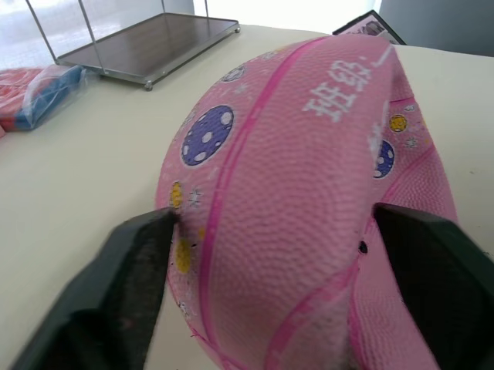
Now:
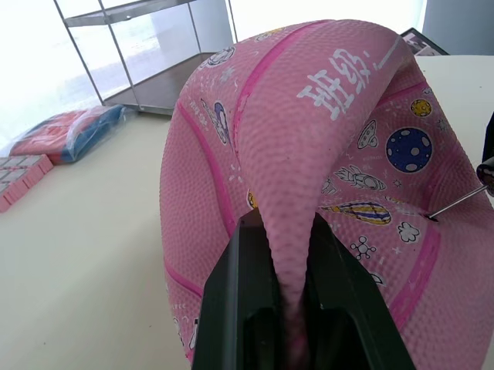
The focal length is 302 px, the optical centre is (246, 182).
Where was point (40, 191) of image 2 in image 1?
out of view
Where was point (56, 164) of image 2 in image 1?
[9, 131]
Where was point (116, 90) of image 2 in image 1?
[71, 47]
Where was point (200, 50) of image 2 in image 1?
[164, 9]
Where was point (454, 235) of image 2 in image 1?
hidden
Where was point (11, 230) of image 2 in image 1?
out of view
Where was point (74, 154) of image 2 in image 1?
[32, 121]
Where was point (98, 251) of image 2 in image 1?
[83, 232]
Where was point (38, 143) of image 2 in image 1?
out of view
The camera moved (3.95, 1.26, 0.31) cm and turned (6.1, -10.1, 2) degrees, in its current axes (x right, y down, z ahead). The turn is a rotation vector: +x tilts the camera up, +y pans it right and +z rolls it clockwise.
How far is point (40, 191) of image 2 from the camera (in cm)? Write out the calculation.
Same point in image 1: out of view, so can't triangulate
Depth ≈ 37.0 cm
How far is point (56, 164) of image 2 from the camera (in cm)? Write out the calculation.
Same point in image 1: (9, 131)
Lens distortion: too large to triangulate
Depth ≈ 42.3 cm
